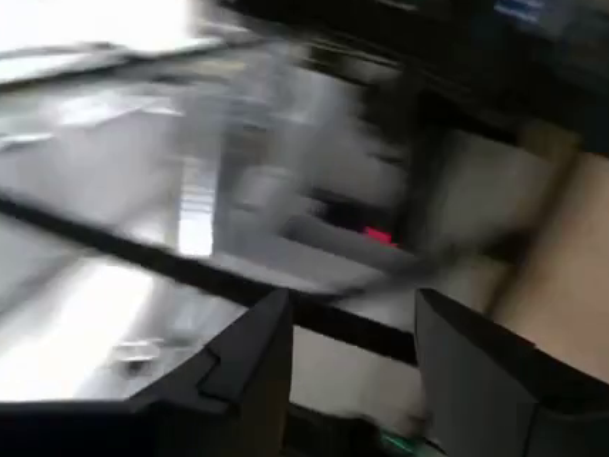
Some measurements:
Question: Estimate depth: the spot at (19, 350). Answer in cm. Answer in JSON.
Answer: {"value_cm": 265}

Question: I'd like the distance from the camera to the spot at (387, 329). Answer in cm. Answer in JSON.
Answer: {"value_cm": 59}

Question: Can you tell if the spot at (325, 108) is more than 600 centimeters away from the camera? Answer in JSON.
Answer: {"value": false}

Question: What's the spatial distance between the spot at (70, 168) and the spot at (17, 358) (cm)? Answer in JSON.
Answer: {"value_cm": 112}

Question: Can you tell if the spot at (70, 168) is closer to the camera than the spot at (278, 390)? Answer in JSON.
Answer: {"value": false}

